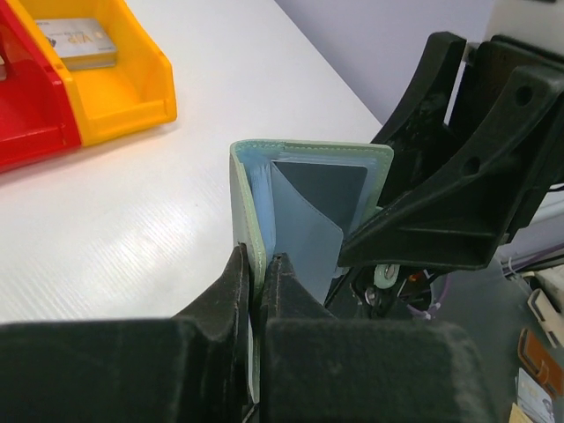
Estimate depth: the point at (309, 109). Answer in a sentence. The estimated depth of the point at (309, 109) from the camera is 24.8 inches.
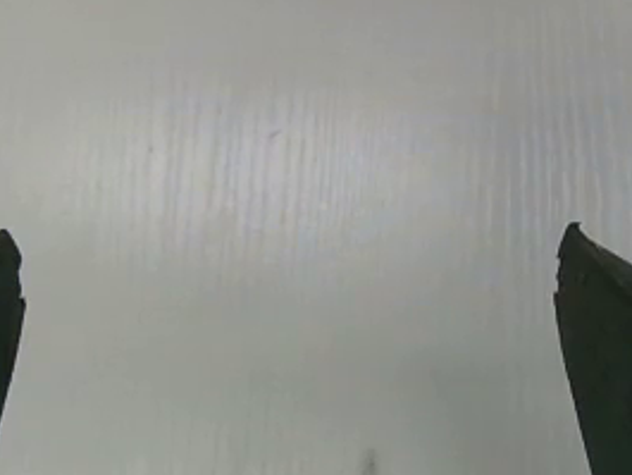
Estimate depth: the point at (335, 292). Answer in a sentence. The estimated depth of the point at (335, 292) from the camera is 11.5 inches.
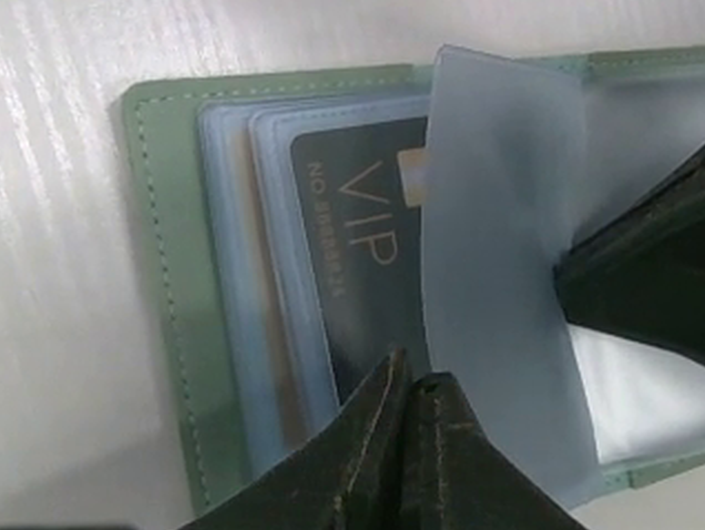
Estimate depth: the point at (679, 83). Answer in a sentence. The estimated depth of the point at (679, 83) from the camera is 8.3 inches.
